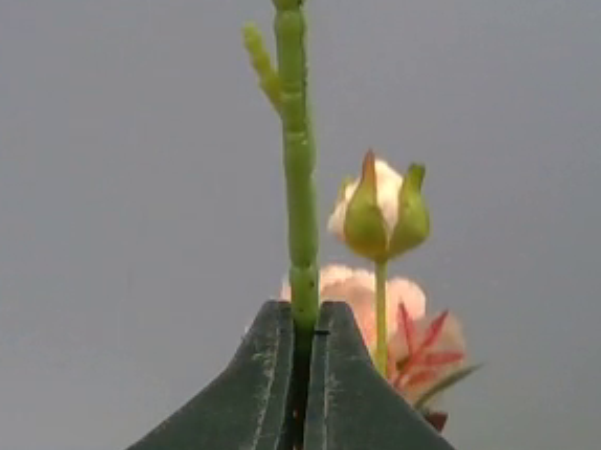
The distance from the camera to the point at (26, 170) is 0.557 metres.
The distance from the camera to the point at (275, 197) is 0.569 metres.
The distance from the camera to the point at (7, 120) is 0.546 metres.
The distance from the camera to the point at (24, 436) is 0.618 metres.
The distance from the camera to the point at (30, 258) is 0.577 metres.
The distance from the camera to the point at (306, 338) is 0.125 metres.
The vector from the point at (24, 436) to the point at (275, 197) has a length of 0.261 metres.
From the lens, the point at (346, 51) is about 0.538 metres away.
